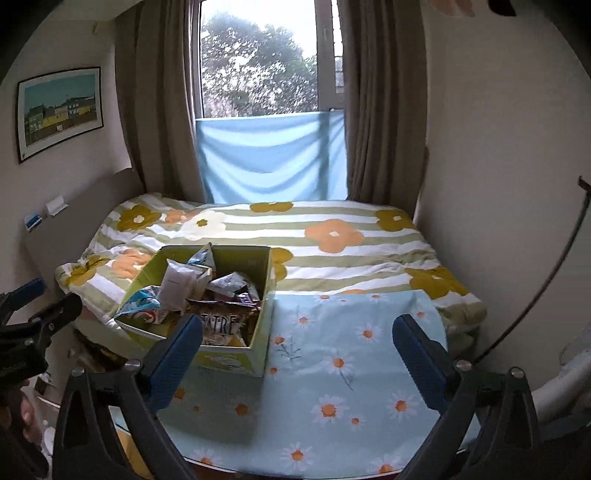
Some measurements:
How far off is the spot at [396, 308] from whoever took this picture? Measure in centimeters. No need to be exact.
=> 50 cm
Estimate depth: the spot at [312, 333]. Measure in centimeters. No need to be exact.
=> 46 cm
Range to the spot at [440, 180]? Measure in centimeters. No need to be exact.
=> 107 cm
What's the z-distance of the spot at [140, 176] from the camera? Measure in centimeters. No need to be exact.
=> 139 cm
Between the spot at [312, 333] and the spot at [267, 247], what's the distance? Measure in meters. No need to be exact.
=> 0.21 m
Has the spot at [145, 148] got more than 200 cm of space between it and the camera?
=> No
